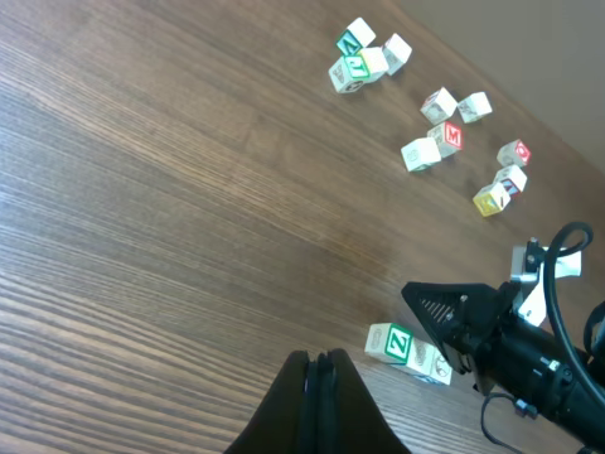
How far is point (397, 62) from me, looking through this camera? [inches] I'd say 19 in.
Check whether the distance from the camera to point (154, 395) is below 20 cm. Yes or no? no
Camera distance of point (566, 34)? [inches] 21 in or so.
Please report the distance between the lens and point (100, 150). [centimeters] Point (100, 150) sits about 33 cm away.
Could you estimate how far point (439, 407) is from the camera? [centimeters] About 42 cm.
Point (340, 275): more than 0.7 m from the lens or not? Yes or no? no
